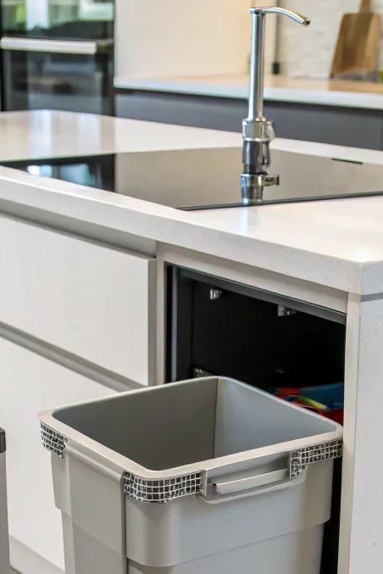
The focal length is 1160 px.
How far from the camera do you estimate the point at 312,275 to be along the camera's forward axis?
4.69 feet

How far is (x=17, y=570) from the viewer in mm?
2462

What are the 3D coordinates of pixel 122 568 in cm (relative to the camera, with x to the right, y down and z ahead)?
(-9, 35, 142)

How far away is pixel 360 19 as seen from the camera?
185 inches

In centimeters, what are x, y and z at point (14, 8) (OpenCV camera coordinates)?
(-81, -127, 550)

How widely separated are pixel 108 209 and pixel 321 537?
632 millimetres

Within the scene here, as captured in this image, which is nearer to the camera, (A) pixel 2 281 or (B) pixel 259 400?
(B) pixel 259 400

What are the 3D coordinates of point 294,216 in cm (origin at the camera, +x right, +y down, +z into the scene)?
(15, -10, 171)

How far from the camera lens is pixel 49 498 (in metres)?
2.14

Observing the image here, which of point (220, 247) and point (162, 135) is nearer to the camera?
point (220, 247)

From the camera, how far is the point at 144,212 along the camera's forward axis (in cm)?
175

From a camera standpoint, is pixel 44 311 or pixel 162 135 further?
pixel 162 135

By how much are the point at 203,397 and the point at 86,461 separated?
328 millimetres

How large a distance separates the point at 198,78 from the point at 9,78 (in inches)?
41.3

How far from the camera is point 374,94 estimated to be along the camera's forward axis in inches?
156

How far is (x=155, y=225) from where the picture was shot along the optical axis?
1.73 meters

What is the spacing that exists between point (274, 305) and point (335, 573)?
18.7 inches

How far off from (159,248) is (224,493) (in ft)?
1.79

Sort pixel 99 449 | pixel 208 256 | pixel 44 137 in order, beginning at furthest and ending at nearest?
pixel 44 137 > pixel 208 256 > pixel 99 449

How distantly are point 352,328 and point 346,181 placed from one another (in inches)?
28.6

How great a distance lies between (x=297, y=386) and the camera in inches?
80.8

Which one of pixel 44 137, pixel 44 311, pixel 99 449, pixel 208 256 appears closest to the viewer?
pixel 99 449

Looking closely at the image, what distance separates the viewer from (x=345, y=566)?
1423 mm
